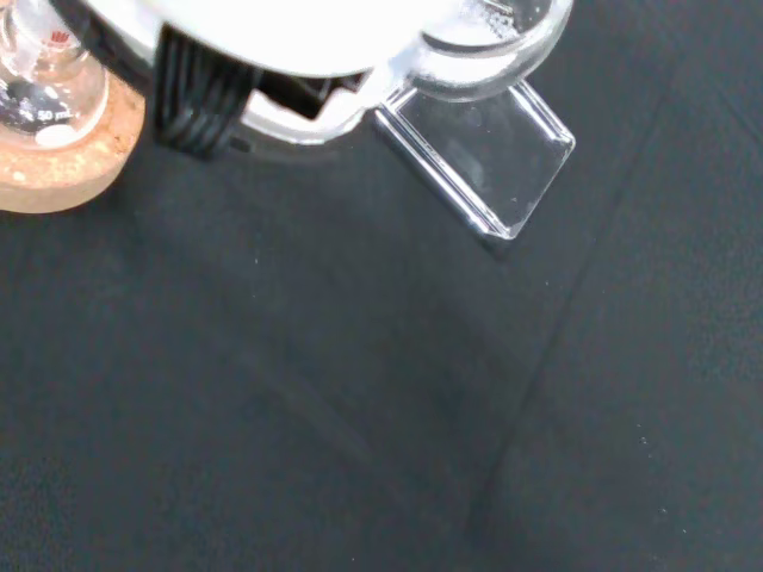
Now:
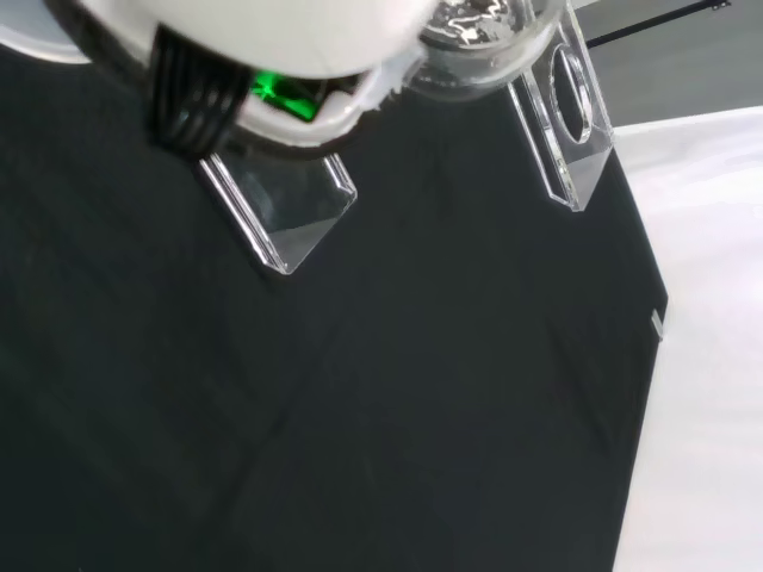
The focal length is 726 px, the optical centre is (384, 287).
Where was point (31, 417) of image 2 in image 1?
[285, 413]
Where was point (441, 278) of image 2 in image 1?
[696, 215]
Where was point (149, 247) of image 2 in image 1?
[365, 234]
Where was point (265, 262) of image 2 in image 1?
[485, 231]
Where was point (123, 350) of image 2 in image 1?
[359, 339]
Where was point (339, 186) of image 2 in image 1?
[552, 137]
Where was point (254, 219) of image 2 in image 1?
[466, 188]
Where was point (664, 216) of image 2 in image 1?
out of view
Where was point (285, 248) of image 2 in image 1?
[505, 212]
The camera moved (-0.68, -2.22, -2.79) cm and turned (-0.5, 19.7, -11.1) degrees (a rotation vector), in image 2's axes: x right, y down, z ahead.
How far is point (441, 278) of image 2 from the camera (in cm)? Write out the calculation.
Same point in image 1: (696, 215)
Lens distortion: small
Corrected for the turn = (696, 215) rotated by (0.5, -19.7, 11.1) degrees = (438, 248)
Shift in y = 248 − 278 = -30 px
Pixels from centre = 248 − 287 = -39 px
Depth = (focal length × move down − pixels from centre × move ahead) ÷ shift = (726 × (-2.22) − (-39) × (-2.79)) ÷ (-30) = (-1611.72 − 108.81) ÷ (-30) = -1720.53 ÷ (-30) = 57.4 cm
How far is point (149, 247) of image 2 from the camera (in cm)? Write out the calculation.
Same point in image 1: (365, 234)
Lens distortion: small
Corrected for the turn = (365, 234) rotated by (0.5, -19.7, 11.1) degrees = (116, 195)
Shift in y = 195 − 247 = -52 px
Pixels from centre = 195 − 287 = -92 px
Depth = (focal length × move down − pixels from centre × move ahead) ÷ shift = (726 × (-2.22) − (-92) × (-2.79)) ÷ (-52) = (-1611.72 − 256.68) ÷ (-52) = -1868.4 ÷ (-52) = 35.9 cm
